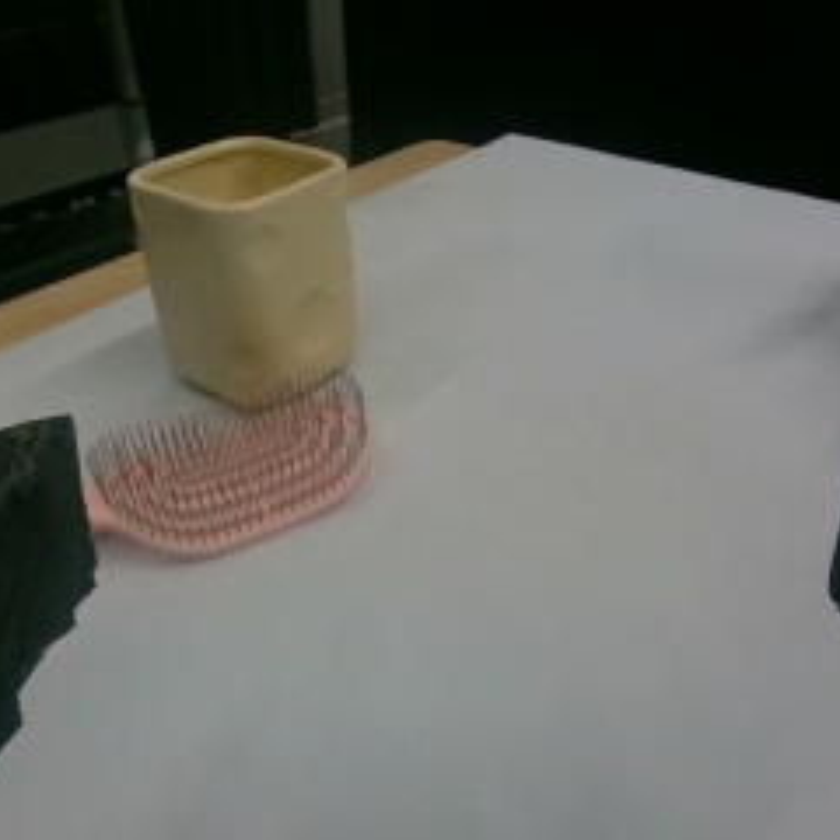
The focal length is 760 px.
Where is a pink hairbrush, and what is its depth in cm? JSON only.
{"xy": [211, 477], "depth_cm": 32.7}
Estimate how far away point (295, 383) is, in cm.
38.0
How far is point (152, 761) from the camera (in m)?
0.24
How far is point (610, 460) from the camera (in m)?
0.35
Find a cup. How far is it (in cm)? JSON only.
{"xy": [250, 222], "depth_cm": 31.9}
